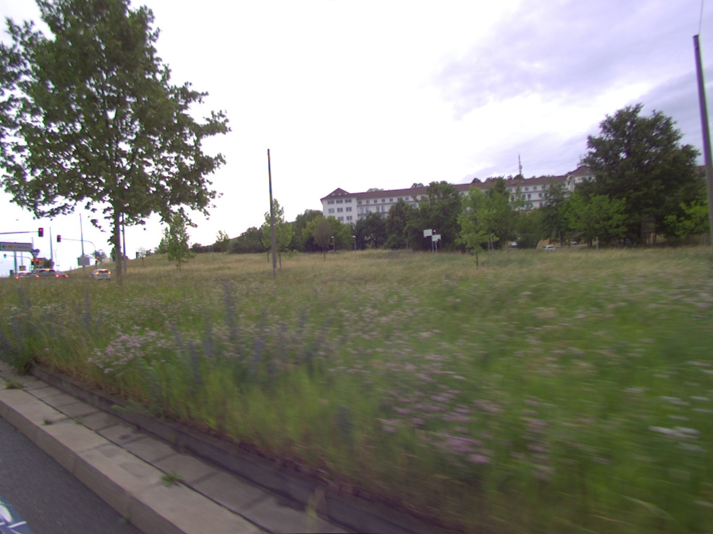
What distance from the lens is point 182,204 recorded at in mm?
13757

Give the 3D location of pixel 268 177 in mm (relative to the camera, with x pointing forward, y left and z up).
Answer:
(36397, 7316, 7165)

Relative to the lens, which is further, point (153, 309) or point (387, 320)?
point (153, 309)

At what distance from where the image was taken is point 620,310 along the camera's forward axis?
14.8 feet

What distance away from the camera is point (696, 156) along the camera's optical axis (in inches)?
1823

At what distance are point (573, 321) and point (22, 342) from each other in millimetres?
7584

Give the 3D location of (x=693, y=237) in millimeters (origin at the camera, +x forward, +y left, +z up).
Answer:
(47929, -34809, 2955)

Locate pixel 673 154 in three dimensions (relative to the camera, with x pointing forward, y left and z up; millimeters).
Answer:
(44982, -30790, 10712)

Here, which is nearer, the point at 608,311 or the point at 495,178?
the point at 608,311

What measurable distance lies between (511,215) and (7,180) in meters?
43.7

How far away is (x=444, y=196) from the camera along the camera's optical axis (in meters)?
70.5

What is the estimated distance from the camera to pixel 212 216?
51.6 ft

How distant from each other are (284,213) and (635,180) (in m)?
34.5

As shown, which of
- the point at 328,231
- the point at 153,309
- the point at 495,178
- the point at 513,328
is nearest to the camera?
the point at 513,328

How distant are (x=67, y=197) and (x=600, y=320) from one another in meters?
13.7

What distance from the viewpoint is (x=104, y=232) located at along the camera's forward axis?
45.0ft

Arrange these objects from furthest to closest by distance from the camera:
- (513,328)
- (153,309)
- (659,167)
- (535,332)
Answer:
(659,167) > (153,309) > (513,328) > (535,332)

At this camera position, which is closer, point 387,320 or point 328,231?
point 387,320

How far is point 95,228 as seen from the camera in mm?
13600

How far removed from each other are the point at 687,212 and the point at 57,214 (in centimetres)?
4348

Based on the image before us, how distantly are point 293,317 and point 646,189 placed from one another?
48172 mm

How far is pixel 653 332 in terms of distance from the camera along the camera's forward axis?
419 cm

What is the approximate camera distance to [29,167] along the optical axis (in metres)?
11.8
